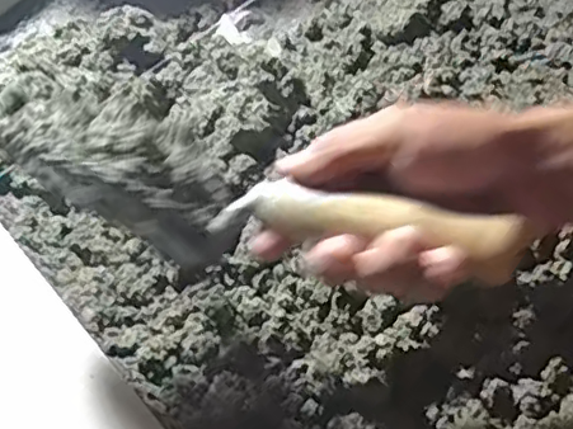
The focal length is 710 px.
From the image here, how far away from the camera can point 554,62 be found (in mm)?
583

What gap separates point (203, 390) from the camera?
0.50 meters

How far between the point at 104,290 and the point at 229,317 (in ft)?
0.36

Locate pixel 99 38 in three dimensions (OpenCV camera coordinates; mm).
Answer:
(-169, -159, 646)

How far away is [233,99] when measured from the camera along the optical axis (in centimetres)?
55.7

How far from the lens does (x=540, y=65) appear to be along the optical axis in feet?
1.91

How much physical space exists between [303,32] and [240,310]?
0.30 metres

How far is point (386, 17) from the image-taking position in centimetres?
62.0

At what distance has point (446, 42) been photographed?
598mm

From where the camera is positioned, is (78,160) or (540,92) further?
(540,92)

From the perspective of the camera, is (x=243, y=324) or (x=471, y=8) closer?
(x=243, y=324)

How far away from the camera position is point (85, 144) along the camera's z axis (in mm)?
355

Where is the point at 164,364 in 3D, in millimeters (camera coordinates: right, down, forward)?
(-87, 108, 510)

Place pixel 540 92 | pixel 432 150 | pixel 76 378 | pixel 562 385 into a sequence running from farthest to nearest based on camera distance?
pixel 540 92
pixel 76 378
pixel 562 385
pixel 432 150

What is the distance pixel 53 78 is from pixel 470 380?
0.45m

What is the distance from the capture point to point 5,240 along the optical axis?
539 mm

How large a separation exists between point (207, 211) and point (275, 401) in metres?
0.18

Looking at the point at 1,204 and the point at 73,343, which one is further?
the point at 1,204

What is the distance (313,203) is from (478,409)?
180 millimetres

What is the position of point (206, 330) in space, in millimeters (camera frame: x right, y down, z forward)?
(-58, 84, 513)

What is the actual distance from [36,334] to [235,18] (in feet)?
1.19

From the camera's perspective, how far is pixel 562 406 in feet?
1.38

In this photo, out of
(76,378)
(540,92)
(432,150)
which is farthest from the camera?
(540,92)
